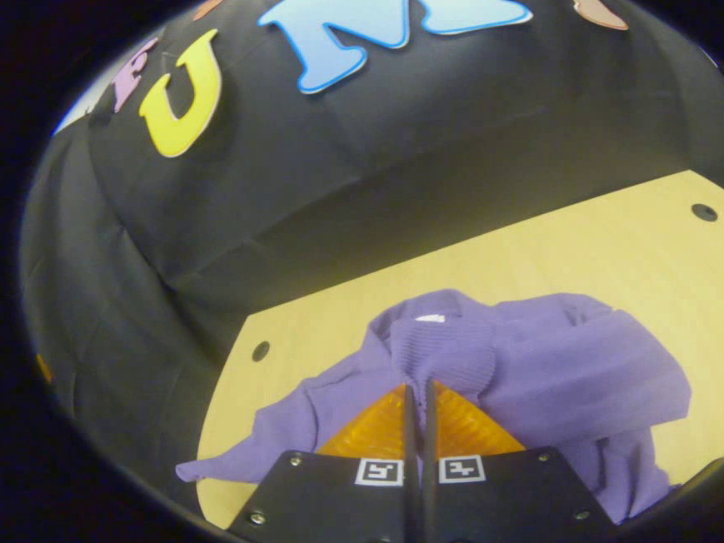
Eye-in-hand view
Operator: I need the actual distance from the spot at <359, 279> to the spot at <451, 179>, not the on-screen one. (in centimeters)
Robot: Around 27.6 centimeters, point to point.
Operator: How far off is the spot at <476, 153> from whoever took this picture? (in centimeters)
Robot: 33.2 centimeters, roughly.
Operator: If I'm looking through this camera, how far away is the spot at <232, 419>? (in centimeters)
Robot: It's about 40.4 centimeters away.
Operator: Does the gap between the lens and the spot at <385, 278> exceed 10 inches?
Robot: Yes
